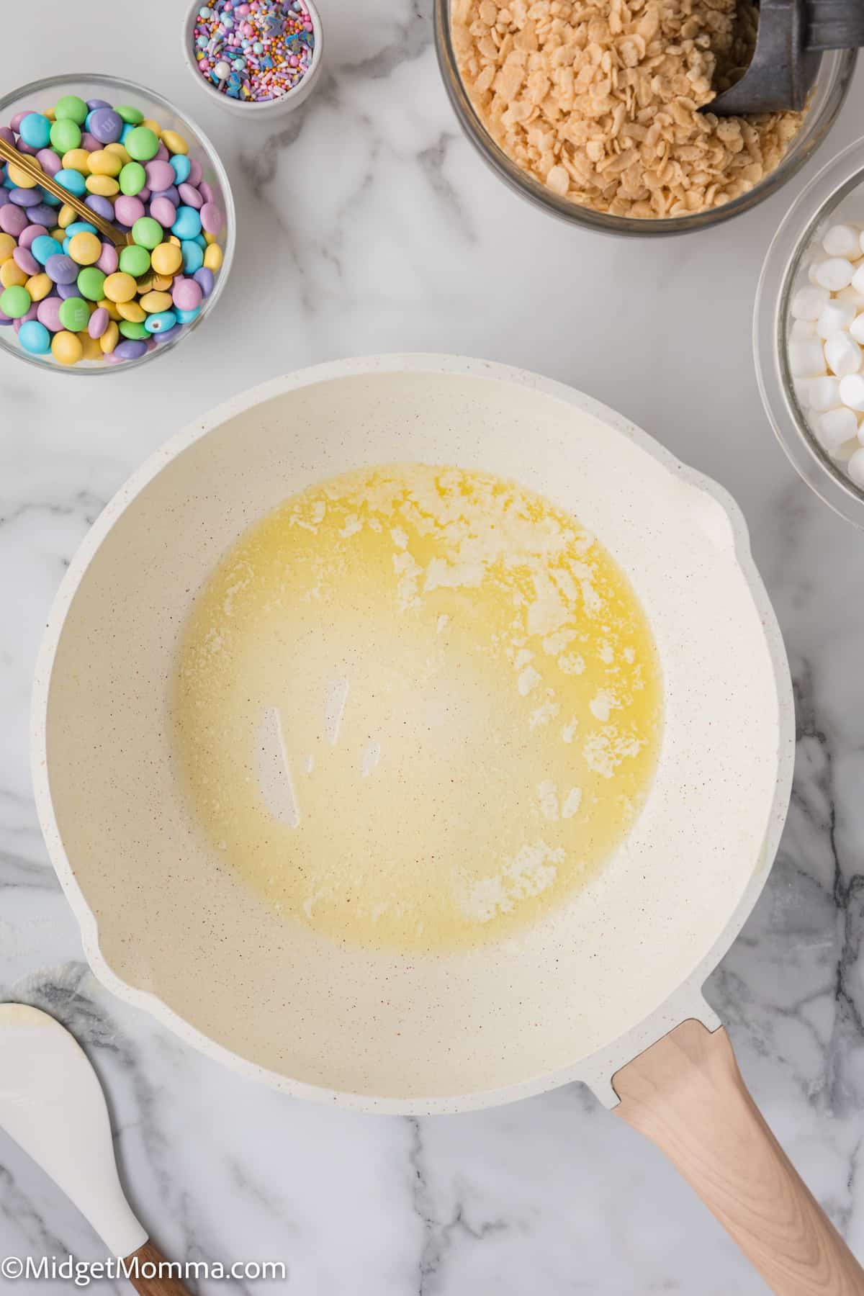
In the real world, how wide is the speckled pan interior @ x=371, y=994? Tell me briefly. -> Width-wise, the speckled pan interior @ x=371, y=994 comes in at 28.0 centimeters.
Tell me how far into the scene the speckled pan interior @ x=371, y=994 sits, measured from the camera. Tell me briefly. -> The speckled pan interior @ x=371, y=994 lies at roughly 52.5 centimeters from the camera.
